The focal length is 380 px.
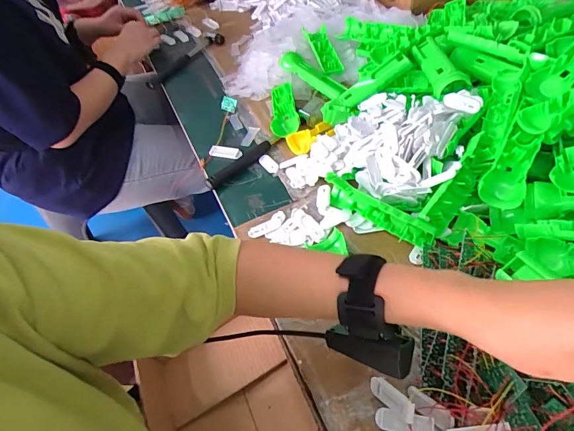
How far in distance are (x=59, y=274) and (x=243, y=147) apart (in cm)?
48.8

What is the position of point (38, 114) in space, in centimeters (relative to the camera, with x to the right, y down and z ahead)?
(-46.9, -19.0, 72.2)

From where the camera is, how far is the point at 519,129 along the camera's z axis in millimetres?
489

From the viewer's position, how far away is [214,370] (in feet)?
1.77

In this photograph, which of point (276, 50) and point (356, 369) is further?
point (276, 50)

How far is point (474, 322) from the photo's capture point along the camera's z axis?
25.1cm

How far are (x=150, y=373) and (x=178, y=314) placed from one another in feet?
1.10

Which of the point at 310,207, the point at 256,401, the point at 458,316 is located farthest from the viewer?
the point at 310,207

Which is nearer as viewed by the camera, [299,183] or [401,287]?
[401,287]

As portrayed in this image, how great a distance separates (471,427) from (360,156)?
366mm

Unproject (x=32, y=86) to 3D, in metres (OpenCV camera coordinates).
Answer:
(-0.474, -0.239, 0.712)

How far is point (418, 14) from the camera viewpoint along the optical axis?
0.91 m

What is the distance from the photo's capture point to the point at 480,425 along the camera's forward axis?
33.4 cm

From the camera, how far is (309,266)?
13.00 inches

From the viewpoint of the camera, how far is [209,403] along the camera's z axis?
20.46 inches

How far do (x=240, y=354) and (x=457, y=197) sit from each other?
0.37 meters

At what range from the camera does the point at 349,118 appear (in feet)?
2.01

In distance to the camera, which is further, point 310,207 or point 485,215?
point 310,207

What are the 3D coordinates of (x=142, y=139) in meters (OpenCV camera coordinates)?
(-0.379, -0.199, 1.006)

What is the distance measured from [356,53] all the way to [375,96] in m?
0.20

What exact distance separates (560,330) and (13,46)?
0.87m

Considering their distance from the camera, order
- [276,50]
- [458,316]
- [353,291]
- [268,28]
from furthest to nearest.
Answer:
[268,28] → [276,50] → [353,291] → [458,316]

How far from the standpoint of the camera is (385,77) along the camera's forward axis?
25.79 inches
